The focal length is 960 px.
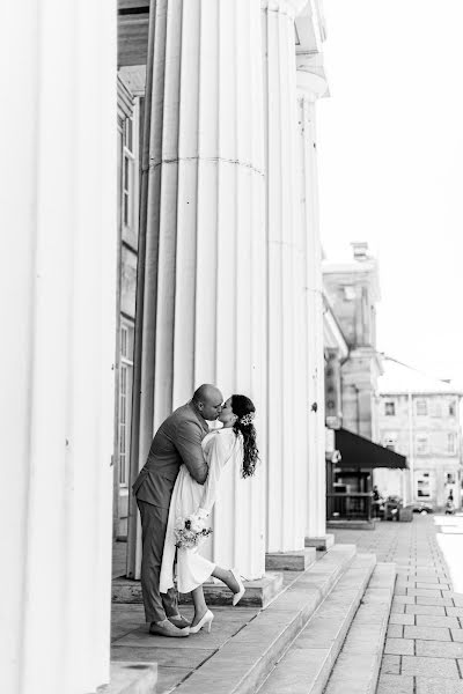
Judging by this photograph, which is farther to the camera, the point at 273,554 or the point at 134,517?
the point at 273,554

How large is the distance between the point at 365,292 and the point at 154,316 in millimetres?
37208

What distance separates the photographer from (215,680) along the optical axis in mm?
4645

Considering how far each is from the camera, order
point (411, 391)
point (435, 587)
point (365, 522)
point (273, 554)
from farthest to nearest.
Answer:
point (411, 391), point (365, 522), point (435, 587), point (273, 554)

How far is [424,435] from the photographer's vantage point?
2815 inches

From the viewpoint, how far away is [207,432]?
6.11 meters

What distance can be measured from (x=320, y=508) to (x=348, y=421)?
95.2 feet

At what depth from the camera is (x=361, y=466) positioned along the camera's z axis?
28422 mm

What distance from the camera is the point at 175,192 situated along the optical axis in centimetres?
756

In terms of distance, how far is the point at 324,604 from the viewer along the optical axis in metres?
8.17

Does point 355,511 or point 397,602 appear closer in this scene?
point 397,602

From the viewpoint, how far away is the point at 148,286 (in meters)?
7.49

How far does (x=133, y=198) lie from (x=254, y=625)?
12.4m

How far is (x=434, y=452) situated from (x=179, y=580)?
68289mm

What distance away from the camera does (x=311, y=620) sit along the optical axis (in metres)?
7.27

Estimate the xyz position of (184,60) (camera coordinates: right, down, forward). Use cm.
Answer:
(-38, -230, 766)

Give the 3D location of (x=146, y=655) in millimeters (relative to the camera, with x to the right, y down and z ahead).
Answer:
(-468, 1695, 5250)

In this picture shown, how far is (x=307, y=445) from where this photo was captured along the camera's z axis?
40.6 feet

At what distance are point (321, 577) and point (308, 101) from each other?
7.64 metres

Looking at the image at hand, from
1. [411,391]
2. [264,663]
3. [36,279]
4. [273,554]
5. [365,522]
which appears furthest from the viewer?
[411,391]

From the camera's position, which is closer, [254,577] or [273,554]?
[254,577]

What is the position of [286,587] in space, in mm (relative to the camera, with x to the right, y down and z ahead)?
(465, 2033, 8086)

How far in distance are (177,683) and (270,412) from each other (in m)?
5.36
